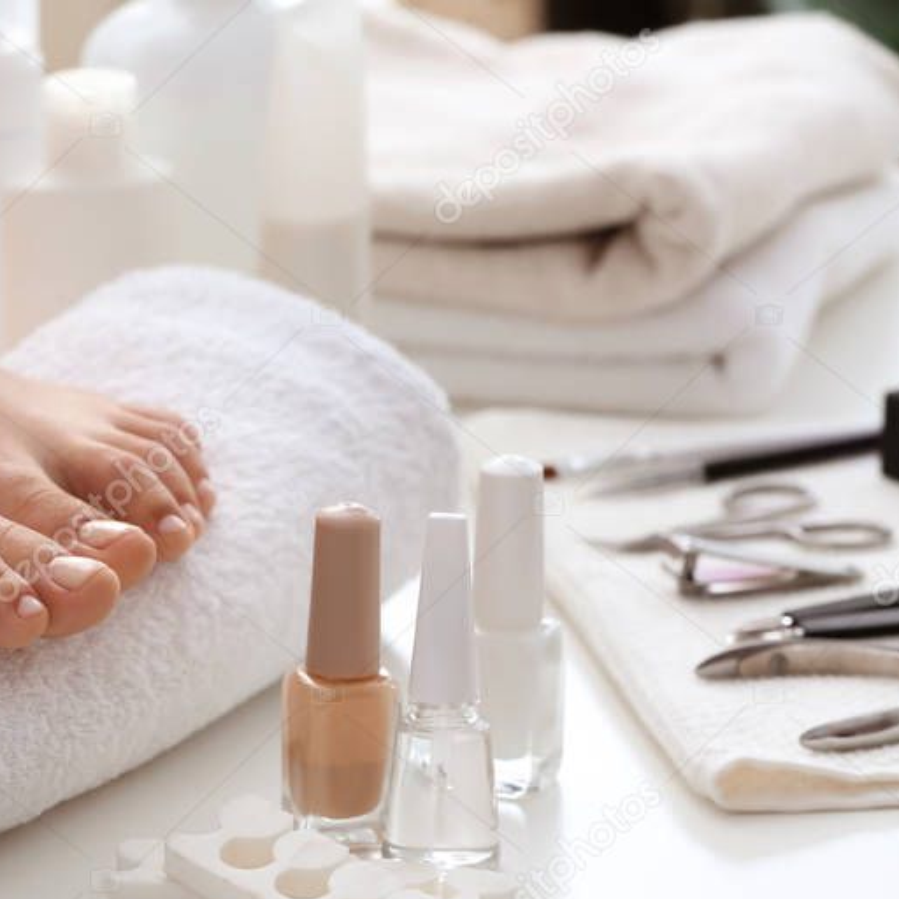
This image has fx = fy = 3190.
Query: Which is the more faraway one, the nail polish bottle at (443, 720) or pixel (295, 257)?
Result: Pixel (295, 257).
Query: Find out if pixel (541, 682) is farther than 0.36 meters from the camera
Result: Yes.
